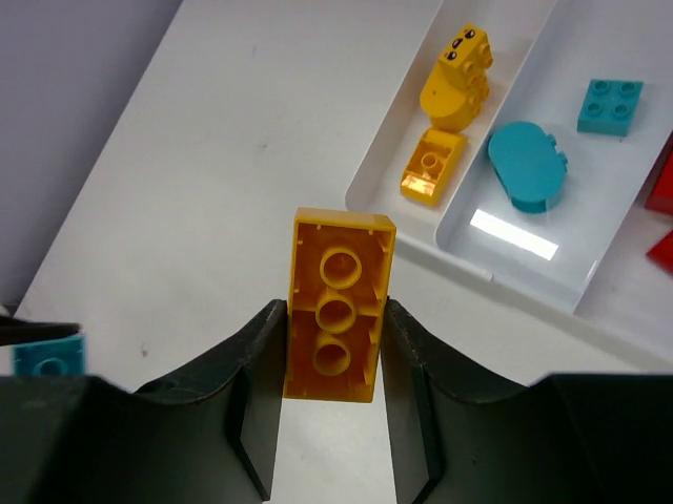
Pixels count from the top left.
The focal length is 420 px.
Input: Give me the depth of pixel (628,105). Use inches.
Output: 11in.
Input: How far does pixel (251,405) sit from pixel (455,176)? Use inches.
Output: 12in.
Input: Could you figure out which of pixel (251,405) and pixel (369,474) is farther away?
Output: Pixel (369,474).
